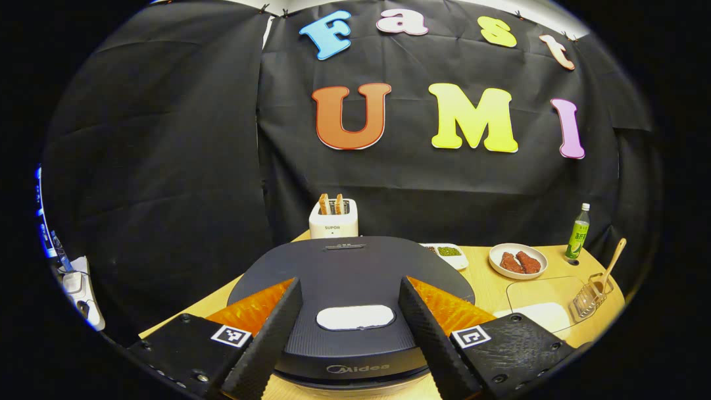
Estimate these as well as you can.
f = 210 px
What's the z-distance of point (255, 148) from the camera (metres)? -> Approximately 0.810 m
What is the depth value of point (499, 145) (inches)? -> Approximately 23.6 in
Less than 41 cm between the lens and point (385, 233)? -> No
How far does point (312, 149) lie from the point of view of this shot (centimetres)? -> Approximately 79.4 cm
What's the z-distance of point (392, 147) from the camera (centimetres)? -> Approximately 71.6 cm
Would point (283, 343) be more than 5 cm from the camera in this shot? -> Yes
